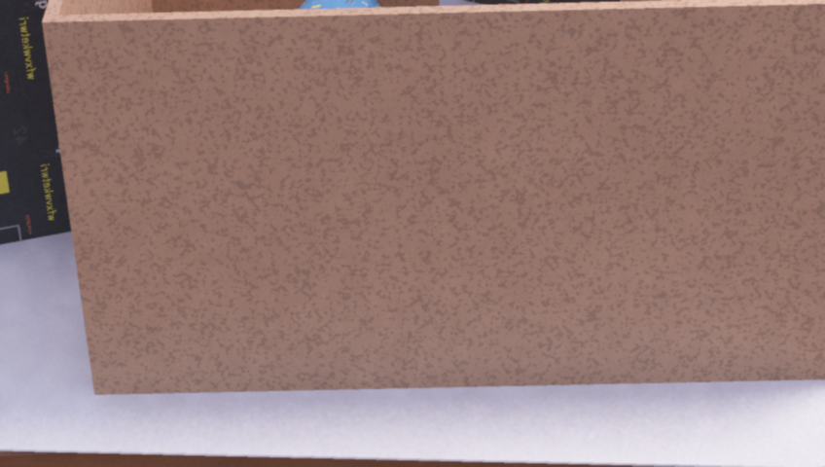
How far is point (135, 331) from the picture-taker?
1083mm

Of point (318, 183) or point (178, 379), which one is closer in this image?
point (318, 183)

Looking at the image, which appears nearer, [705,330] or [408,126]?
[408,126]

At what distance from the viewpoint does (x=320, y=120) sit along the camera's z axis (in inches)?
39.89

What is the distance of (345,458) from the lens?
1060mm

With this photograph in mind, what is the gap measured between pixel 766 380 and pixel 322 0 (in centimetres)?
31.6

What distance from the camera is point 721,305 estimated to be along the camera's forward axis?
107.4 cm

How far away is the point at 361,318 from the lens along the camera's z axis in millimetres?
1079

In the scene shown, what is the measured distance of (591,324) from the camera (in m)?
1.081

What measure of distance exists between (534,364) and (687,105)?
0.169 metres

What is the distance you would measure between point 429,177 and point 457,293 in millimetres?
71

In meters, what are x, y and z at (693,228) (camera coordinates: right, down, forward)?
(0.139, -0.003, 1.048)

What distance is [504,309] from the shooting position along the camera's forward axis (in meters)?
1.076

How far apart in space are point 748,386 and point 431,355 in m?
0.165

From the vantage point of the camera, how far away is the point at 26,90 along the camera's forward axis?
1178 mm

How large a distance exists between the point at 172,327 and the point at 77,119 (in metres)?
0.129

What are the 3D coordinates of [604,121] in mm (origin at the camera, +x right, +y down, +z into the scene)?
(92, -54, 1013)

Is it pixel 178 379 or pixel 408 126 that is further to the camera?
pixel 178 379

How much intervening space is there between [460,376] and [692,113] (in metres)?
0.192

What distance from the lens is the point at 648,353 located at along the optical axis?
109.1cm

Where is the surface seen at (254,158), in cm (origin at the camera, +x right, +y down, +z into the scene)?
(-7.7, -3.7, 102.5)
